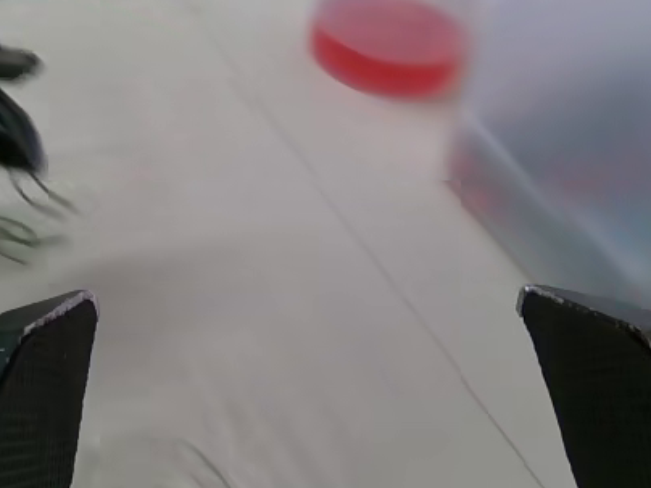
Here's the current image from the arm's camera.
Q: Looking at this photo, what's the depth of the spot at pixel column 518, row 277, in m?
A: Around 0.488 m.
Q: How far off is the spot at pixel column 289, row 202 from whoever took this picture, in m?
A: Estimated at 0.501 m.
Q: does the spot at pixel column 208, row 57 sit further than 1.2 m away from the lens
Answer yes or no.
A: No
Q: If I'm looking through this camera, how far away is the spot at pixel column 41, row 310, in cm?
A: Roughly 8.2 cm.
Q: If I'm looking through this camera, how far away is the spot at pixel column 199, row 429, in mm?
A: Estimated at 355 mm.
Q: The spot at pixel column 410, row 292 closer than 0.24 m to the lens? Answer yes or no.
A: No
